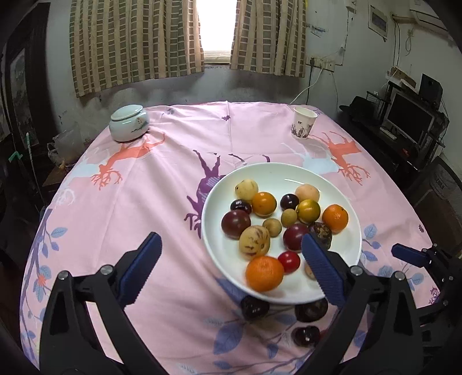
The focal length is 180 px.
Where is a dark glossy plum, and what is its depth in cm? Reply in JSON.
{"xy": [236, 220], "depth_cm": 23.2}
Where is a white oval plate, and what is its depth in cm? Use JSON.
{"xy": [279, 178], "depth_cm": 33.4}
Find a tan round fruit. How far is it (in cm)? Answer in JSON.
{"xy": [254, 240], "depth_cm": 20.5}
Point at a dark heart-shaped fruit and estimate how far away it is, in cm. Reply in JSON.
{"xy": [254, 307], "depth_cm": 16.5}
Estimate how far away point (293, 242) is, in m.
0.22
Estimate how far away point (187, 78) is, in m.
0.96
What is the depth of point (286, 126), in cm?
53.5
